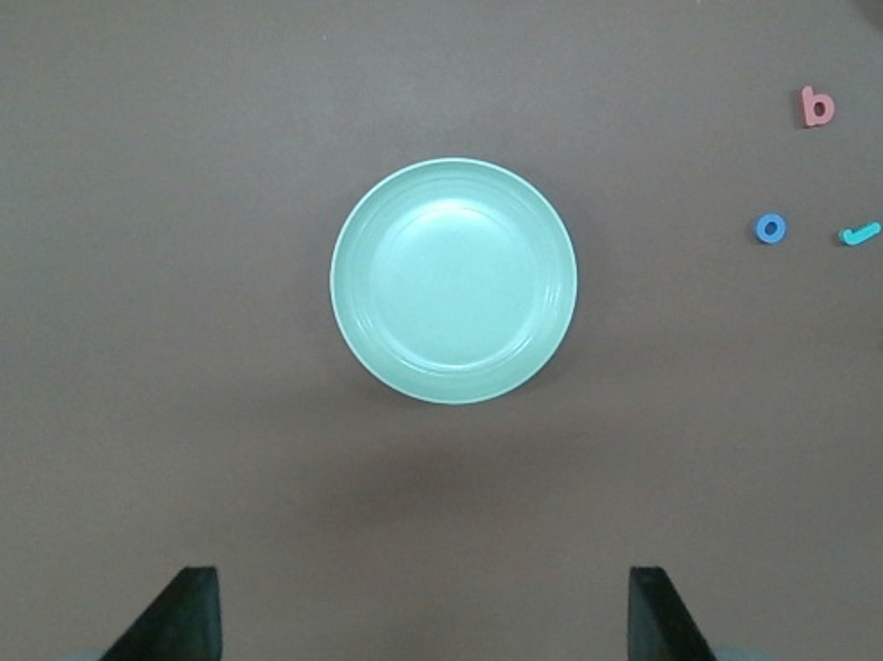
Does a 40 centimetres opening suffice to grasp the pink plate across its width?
No pink plate in view, so I can't say.

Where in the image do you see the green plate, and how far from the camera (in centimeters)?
x=455, y=282, 57.7 centimetres

